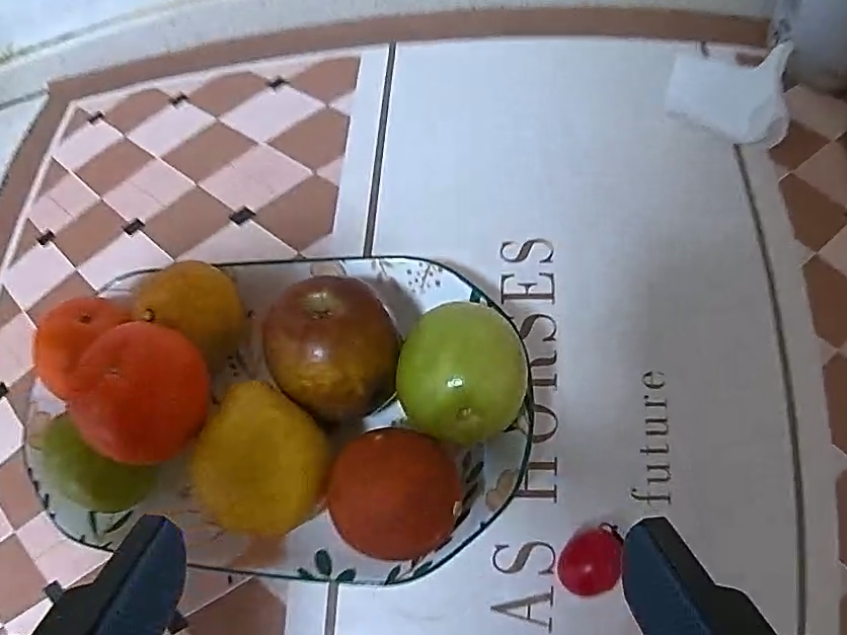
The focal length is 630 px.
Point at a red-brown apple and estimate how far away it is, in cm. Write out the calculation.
Pixel: (330, 345)
Opposite edges: (291, 284), (372, 410)
Span in the image = sqrt((372 - 291)^2 + (410 - 284)^2) = 150 px
Actual span: about 6.6 cm
Depth = focal length * actual span / span in the image = 630 * 6.6 / 150 = 27.7 cm
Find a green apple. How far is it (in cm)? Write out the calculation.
Pixel: (464, 370)
Opposite edges: (462, 302), (462, 447)
Span in the image = 447 - 302 = 145 px
Actual span: about 5.8 cm
Depth = focal length * actual span / span in the image = 630 * 5.8 / 145 = 25.2 cm
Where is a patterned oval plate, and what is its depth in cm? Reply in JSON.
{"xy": [485, 506], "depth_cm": 25.8}
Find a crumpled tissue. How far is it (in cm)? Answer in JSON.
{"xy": [723, 93], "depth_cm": 33.7}
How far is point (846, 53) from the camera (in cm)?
30.5
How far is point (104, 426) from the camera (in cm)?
23.5
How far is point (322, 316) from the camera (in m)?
0.262
